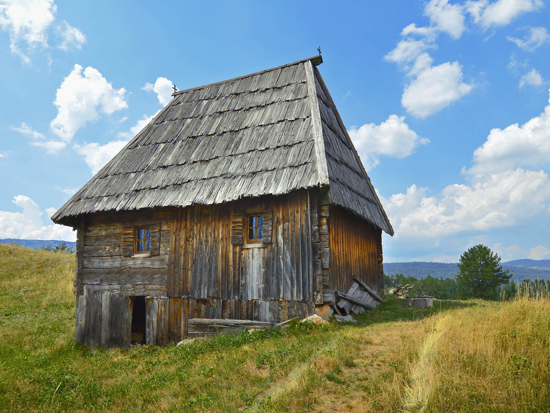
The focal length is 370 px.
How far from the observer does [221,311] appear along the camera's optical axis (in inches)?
396

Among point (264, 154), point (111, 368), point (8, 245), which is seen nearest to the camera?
point (111, 368)

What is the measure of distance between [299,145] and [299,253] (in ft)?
9.75

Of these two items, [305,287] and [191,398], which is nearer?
[191,398]

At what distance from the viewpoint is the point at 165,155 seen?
41.8ft

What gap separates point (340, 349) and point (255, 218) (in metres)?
4.74

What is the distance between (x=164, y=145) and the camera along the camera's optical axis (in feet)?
43.6

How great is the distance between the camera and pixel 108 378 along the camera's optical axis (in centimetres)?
817

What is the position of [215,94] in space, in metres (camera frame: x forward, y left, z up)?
(14.47, 2.30, 4.36)

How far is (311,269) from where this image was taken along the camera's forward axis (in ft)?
29.2

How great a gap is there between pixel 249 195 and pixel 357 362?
4.93m

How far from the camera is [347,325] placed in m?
8.60

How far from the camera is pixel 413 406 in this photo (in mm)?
4125

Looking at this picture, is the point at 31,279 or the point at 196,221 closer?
the point at 196,221

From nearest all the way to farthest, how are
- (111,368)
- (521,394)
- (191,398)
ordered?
(521,394), (191,398), (111,368)

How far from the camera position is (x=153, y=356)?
9.39 meters

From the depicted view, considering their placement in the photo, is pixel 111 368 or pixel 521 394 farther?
pixel 111 368

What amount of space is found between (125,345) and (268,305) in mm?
5238

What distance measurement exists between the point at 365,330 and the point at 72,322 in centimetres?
1134

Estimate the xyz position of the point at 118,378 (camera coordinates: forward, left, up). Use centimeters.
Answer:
(800, 335, -368)

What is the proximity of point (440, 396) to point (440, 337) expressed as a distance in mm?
1665

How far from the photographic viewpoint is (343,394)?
4.87 meters

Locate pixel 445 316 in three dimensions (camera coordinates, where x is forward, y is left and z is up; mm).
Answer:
(8089, -3722, -2388)
